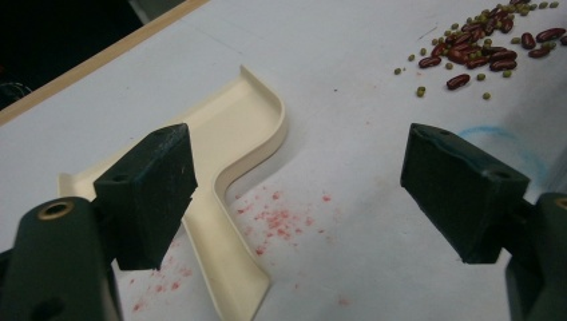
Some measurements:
How far back from the lens is the surface at (365, 194) (cm)?

17.3 cm

Would you say the dustpan seen at (228, 146) is behind the surface at (330, 296), depth-wise, from the camera's view?

yep

The surface at (219, 202) or the surface at (22, 75): which one is farther away from the camera?

the surface at (22, 75)

What's the depth of the surface at (143, 60) in this frame (cm)?

34.3 cm

What's the camera's distance to the surface at (392, 143) (cm)?

19.0 cm

Measure the surface at (22, 75) to the dustpan seen at (228, 146), straight line. [cm]

180.6 cm

the depth at the surface at (310, 240) (cm)?

16.6 cm

